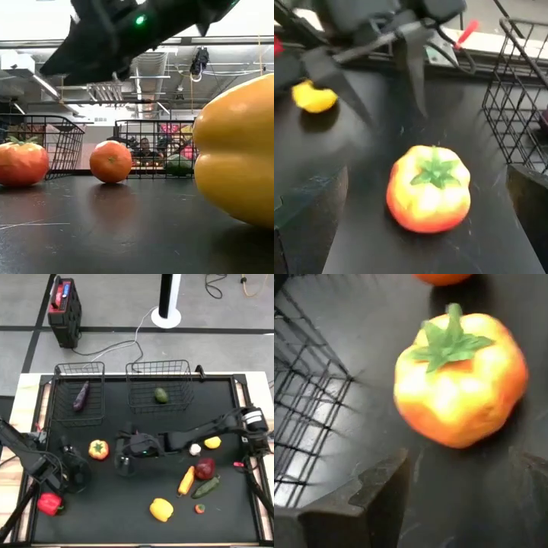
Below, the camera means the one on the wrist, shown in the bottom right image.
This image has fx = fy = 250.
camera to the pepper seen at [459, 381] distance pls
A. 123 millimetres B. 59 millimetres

A

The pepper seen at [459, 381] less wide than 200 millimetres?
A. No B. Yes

B

